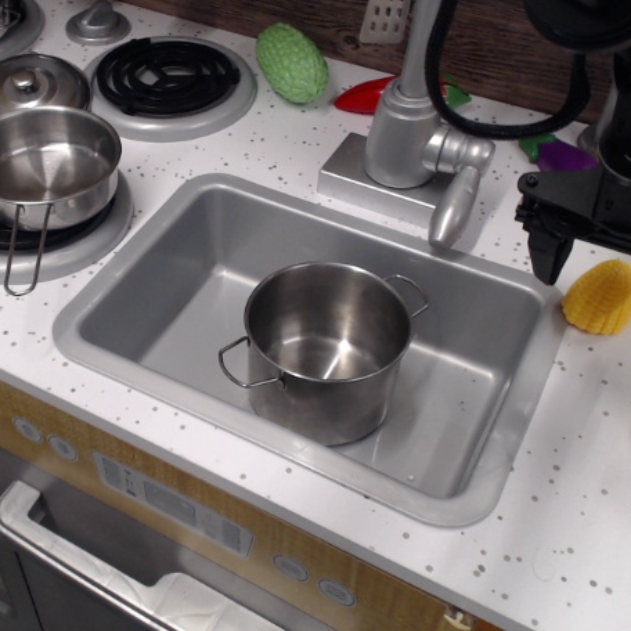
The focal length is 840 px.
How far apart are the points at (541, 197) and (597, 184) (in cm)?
2.6
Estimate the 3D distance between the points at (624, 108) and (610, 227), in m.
0.07
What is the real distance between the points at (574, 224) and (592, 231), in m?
0.009
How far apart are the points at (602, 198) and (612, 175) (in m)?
0.03
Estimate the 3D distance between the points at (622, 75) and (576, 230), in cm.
9.7
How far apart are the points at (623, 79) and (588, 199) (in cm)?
7.1
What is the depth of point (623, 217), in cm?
38.0
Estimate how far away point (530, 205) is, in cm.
41.8
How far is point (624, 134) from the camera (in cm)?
34.4
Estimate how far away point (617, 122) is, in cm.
34.4
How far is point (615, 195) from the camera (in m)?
0.37
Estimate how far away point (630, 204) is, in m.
0.37
